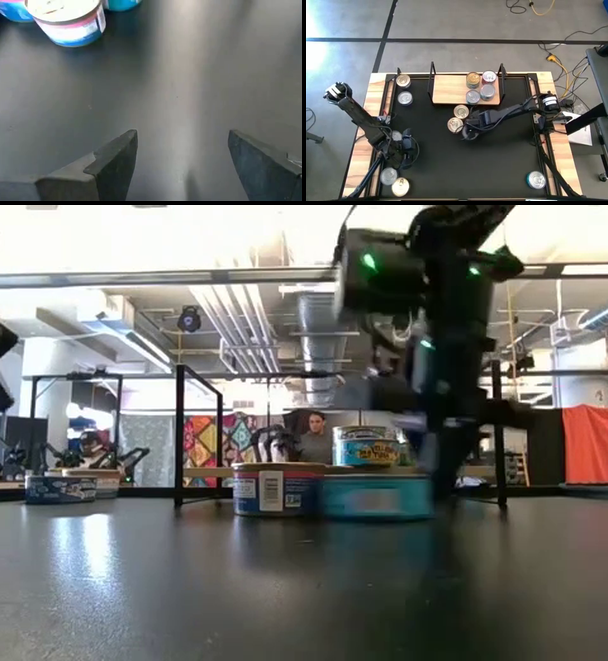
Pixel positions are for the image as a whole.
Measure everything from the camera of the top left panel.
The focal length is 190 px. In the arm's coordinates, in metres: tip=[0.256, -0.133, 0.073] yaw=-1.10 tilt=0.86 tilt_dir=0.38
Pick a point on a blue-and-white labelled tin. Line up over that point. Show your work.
Blue-and-white labelled tin: pixel (68, 23)
Going straight down, the gripper lands at: (168, 165)
Offset right in the picture ≈ -0.117 m
Offset up in the picture ≈ 0.143 m
Picture right, in the arm's axes = (cos(yaw), sin(yaw)) = (cos(-1.10), sin(-1.10)) = (0.454, -0.891)
Picture up, in the arm's axes = (-sin(yaw), cos(yaw)) = (0.891, 0.454)
Move = offset right × picture right + offset up × picture up = -0.117 × (0.454, -0.891) + 0.143 × (0.891, 0.454) = (0.074, 0.169) m
Target = tip + move = (0.256, -0.133) + (0.074, 0.169) = (0.330, 0.036) m
Distance to move = √(0.074² + 0.169²) = 0.184 m
Lined up before the move (within 0.02 m)? 0.184 ≥ 0.02, so no
